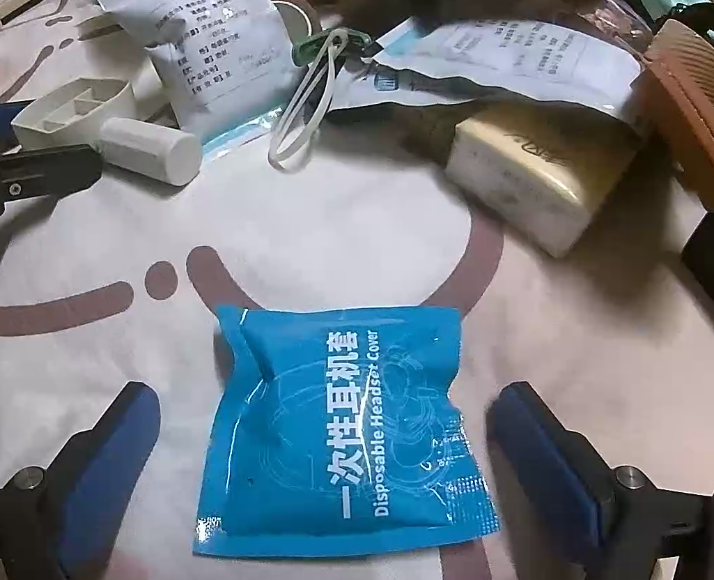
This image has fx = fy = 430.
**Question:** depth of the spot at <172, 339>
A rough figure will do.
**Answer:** Its depth is about 0.11 m.

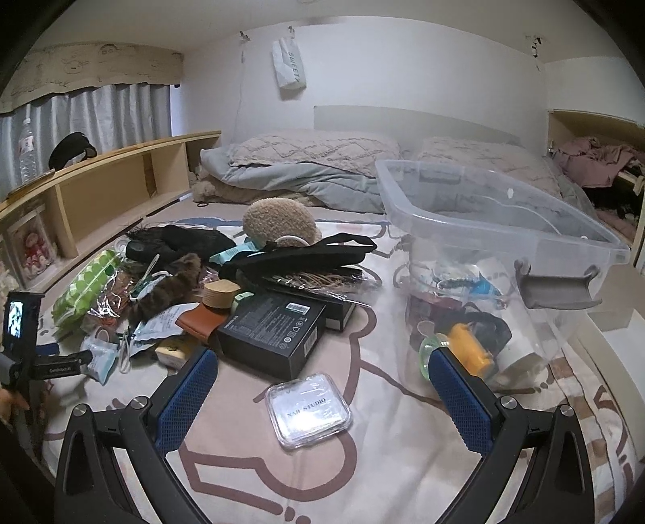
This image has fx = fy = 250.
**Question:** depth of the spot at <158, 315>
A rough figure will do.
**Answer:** Its depth is about 0.29 m.

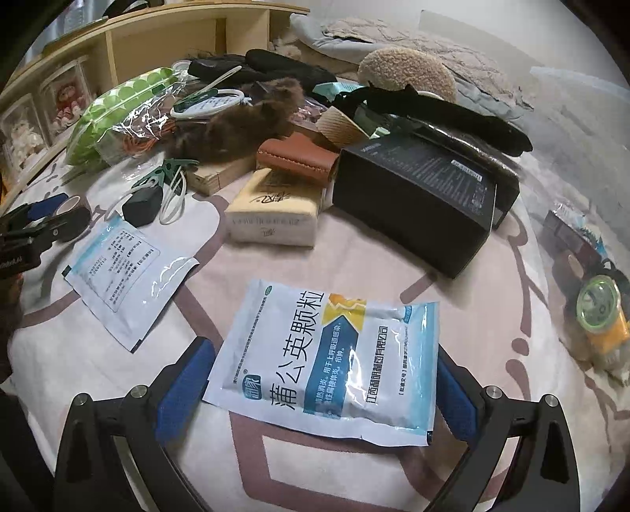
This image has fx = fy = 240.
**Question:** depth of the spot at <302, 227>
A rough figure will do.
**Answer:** Its depth is about 0.13 m.

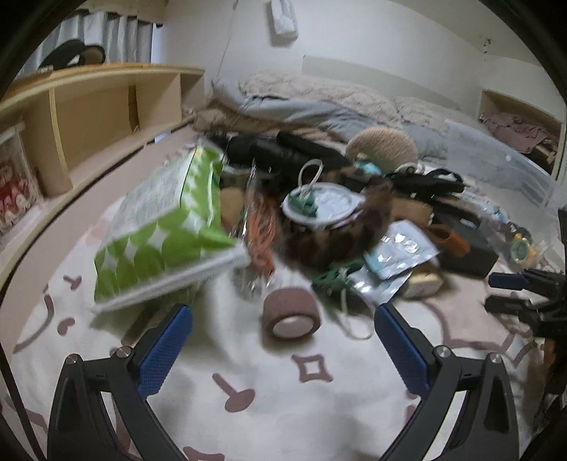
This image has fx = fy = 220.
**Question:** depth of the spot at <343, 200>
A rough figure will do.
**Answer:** Its depth is about 0.24 m.

